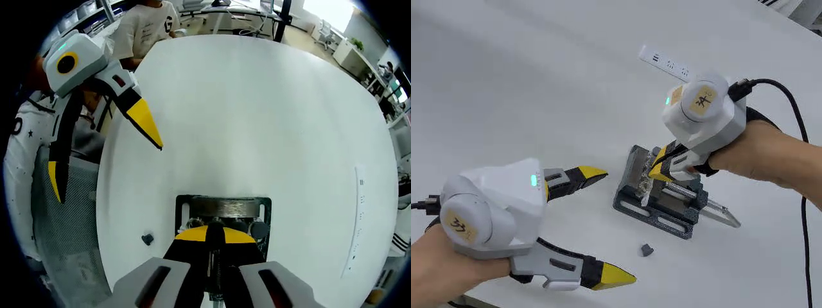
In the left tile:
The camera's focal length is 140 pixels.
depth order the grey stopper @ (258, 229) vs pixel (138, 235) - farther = pixel (138, 235)
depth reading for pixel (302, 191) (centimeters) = 19
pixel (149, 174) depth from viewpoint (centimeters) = 20
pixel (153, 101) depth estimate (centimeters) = 24
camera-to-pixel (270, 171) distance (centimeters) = 20
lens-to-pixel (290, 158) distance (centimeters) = 20
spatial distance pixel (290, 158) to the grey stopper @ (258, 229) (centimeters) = 14
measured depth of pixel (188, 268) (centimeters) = 5
